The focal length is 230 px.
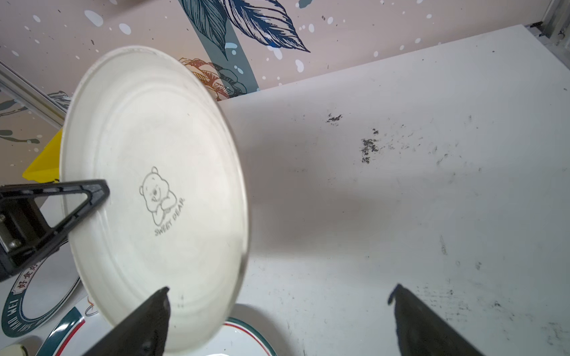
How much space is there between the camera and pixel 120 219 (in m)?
0.199

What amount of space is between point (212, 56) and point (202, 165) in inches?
18.23

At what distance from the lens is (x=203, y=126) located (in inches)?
5.63

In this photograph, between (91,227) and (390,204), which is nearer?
(91,227)

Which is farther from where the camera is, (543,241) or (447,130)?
(447,130)

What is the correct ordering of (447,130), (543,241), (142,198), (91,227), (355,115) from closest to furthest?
(142,198) < (91,227) < (543,241) < (447,130) < (355,115)

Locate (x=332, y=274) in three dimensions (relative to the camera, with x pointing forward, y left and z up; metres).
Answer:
(0.282, -0.058, -0.111)

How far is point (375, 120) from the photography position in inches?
15.20

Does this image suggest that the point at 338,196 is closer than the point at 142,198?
No

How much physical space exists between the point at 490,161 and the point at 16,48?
39.08 inches

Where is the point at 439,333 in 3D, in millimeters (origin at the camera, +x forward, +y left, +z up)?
(71, -47, -44)

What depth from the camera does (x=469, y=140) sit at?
0.315 metres

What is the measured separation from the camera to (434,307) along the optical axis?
23.6cm

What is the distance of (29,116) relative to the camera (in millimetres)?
631

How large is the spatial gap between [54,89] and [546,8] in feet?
3.710

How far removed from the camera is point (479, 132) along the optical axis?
1.037ft

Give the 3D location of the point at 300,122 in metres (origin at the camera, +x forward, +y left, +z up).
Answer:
(0.443, -0.030, 0.102)

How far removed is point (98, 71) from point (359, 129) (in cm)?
34.8

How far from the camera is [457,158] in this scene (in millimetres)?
307

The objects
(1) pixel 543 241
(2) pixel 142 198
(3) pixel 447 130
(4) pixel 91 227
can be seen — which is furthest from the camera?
(3) pixel 447 130

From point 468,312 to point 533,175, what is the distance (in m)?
0.175

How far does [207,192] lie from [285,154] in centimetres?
27.0

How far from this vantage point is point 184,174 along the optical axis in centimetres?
15.9
